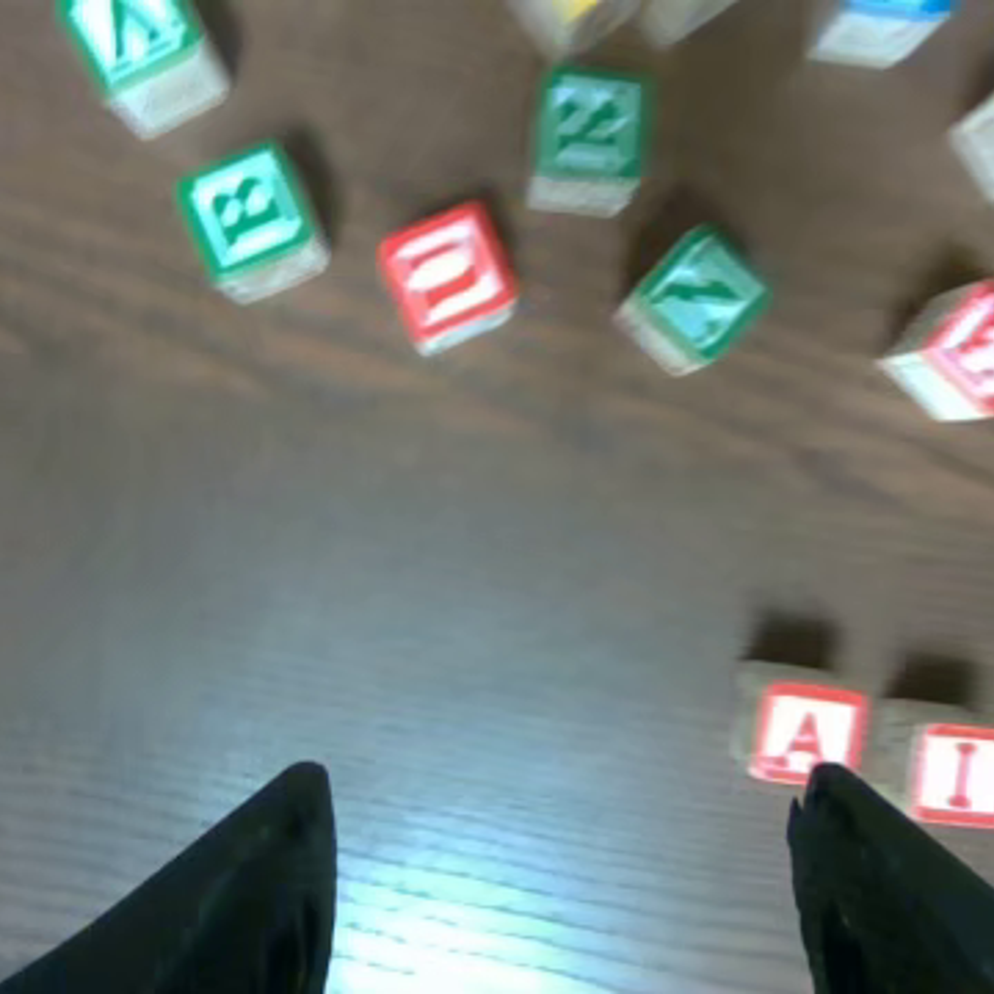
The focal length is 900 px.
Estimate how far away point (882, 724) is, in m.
0.293
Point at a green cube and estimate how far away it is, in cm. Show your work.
Location: (241, 197)
Edges: (226, 160), (281, 290)
Size in the image = sqrt((281 - 226)**2 + (290 - 160)**2) = 141 px
Real size ~ 3.8 cm
Depth = focal length * real size / size in the image = 900 * 3.8 / 141 = 24.3 cm
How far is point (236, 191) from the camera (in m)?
0.244
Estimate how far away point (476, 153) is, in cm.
27.9
